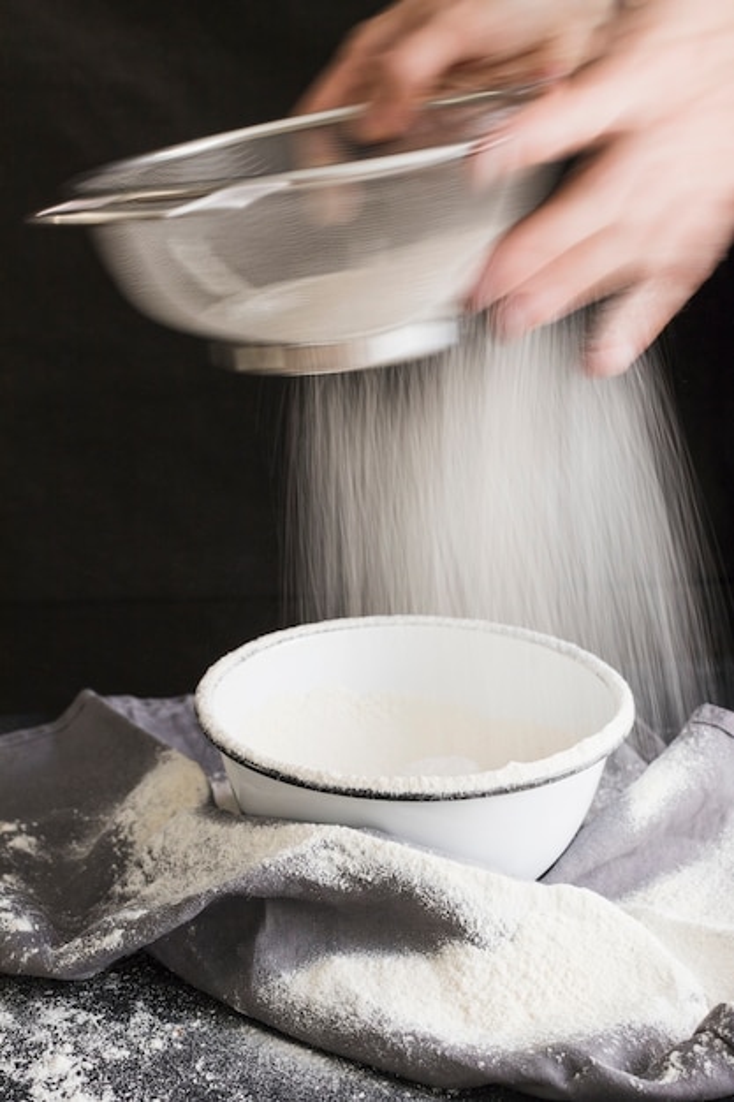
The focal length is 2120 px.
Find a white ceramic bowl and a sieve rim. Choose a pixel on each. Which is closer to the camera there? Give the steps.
White ceramic bowl: pixel (421, 733), depth ≈ 102.0 cm
Sieve rim: pixel (335, 173), depth ≈ 79.4 cm
Compare the depths: 79.4 < 102.0
Answer: sieve rim
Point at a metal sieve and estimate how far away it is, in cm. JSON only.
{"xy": [310, 233], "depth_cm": 83.3}
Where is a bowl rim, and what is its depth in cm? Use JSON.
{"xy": [416, 784], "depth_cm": 85.1}
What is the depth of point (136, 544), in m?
1.369
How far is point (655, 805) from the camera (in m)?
0.953
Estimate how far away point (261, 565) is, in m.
1.381
